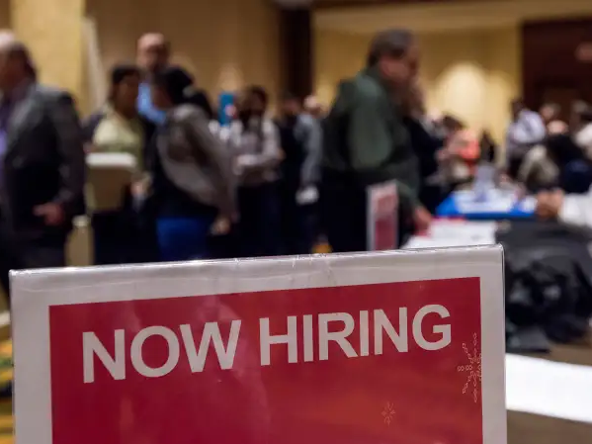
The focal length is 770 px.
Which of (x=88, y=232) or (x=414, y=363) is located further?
(x=88, y=232)

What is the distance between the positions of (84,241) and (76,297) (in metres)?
3.99

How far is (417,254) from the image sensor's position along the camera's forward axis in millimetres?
627

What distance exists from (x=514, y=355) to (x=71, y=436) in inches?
30.9

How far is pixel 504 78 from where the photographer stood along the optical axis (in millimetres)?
11288

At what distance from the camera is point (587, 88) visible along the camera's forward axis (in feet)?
35.5

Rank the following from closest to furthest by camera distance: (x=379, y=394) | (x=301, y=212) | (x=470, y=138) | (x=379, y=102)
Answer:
1. (x=379, y=394)
2. (x=379, y=102)
3. (x=470, y=138)
4. (x=301, y=212)

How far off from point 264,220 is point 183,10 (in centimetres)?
263

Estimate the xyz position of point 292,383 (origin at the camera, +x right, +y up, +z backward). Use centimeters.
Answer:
(0, -13, -60)

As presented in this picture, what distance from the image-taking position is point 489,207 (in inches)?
141

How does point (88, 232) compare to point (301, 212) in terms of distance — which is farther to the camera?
point (301, 212)

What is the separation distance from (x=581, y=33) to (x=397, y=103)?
8917mm

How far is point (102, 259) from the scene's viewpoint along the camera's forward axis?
3453mm

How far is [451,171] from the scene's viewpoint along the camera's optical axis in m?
4.83

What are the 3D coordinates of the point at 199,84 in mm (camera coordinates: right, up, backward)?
(-883, 1253, -7007)

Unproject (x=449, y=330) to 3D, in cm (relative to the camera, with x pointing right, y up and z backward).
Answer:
(13, -9, -63)

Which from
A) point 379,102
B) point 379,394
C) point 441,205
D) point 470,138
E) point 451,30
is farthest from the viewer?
point 451,30

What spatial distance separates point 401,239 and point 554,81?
9198 millimetres

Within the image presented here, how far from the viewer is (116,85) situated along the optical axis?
335 cm

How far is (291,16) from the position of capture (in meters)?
9.87

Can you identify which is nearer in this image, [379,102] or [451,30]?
[379,102]

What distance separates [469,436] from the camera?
2.08 ft

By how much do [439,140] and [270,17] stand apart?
551 cm
